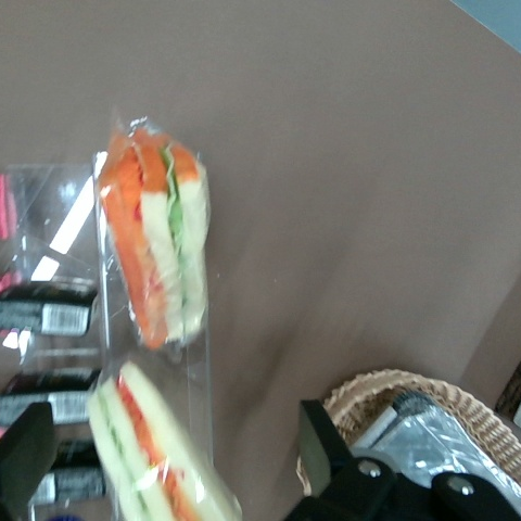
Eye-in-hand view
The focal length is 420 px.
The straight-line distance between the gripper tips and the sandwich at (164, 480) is 130 mm.
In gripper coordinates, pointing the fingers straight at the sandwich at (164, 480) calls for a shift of 17 mm left and 93 mm down.
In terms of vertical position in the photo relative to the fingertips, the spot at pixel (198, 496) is further down.
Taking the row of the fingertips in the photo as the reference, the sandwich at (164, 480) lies below it.
